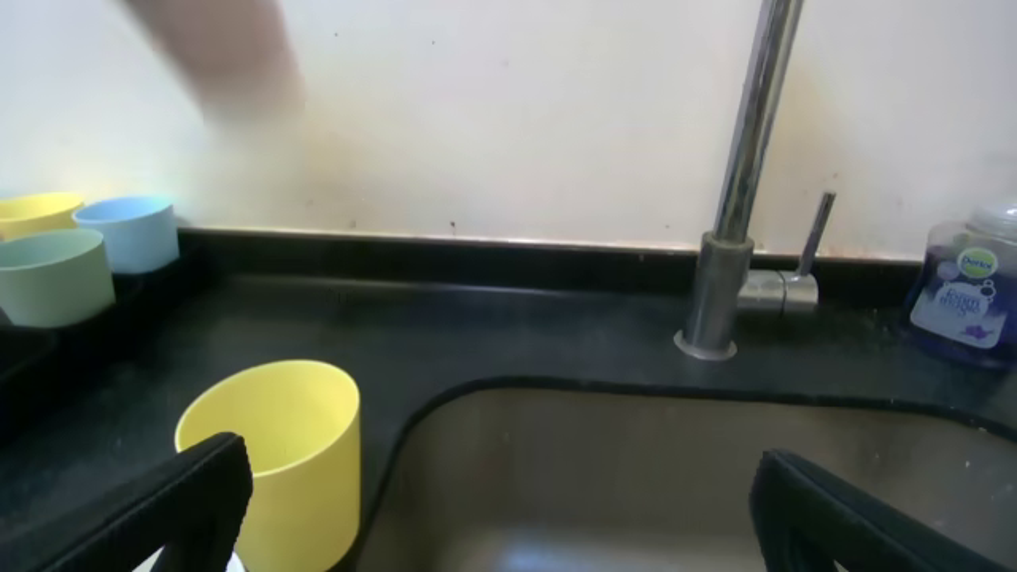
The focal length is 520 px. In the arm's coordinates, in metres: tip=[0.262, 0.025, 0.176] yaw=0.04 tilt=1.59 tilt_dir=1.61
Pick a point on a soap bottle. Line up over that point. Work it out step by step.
Soap bottle: at (968, 286)
Spot straight below the gripper: below the image
Offset right in the image ≈ 0.339 m
Offset up in the image ≈ 0.276 m
Image right, in the arm's axes = (cos(yaw), sin(yaw)) = (cos(0.04), sin(0.04)) = (0.999, 0.040)
Image up, in the arm's axes = (-sin(yaw), cos(yaw)) = (-0.040, 0.999)
Move = offset right × image right + offset up × image up = 0.339 × (0.999, 0.040) + 0.276 × (-0.040, 0.999) = (0.328, 0.289) m
Goal = tip + move = (0.262, 0.025) + (0.328, 0.289) = (0.590, 0.314) m
Distance to move = √(0.328² + 0.289²) = 0.437 m
Already lined up (within 0.02 m)? 0.437 ≥ 0.02, so no
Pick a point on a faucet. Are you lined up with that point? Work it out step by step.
Faucet: at (747, 191)
Spot straight below the gripper: below the image
Offset right in the image ≈ 0.161 m
Offset up in the image ≈ 0.277 m
Image right, in the arm's axes = (cos(yaw), sin(yaw)) = (cos(0.04), sin(0.04)) = (0.999, 0.040)
Image up, in the arm's axes = (-sin(yaw), cos(yaw)) = (-0.040, 0.999)
Move = offset right × image right + offset up × image up = 0.161 × (0.999, 0.040) + 0.277 × (-0.040, 0.999) = (0.150, 0.283) m
Goal = tip + move = (0.262, 0.025) + (0.150, 0.283) = (0.412, 0.308) m
Distance to move = √(0.150² + 0.283²) = 0.320 m
Lined up (within 0.02 m)? 0.320 ≥ 0.02, so no
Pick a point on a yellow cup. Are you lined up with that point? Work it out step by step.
Yellow cup: at (272, 453)
Spot straight below the gripper: below the image
Offset right in the image ≈ -0.120 m
Offset up in the image ≈ 0.116 m
Image right, in the arm's axes = (cos(yaw), sin(yaw)) = (cos(0.04), sin(0.04)) = (0.999, 0.040)
Image up, in the arm's axes = (-sin(yaw), cos(yaw)) = (-0.040, 0.999)
Move = offset right × image right + offset up × image up = -0.120 × (0.999, 0.040) + 0.116 × (-0.040, 0.999) = (-0.125, 0.111) m
Goal = tip + move = (0.262, 0.025) + (-0.125, 0.111) = (0.137, 0.136) m
Distance to move = √((-0.125)² + 0.111²) = 0.167 m
Lined up (within 0.02 m)? 0.167 ≥ 0.02, so no
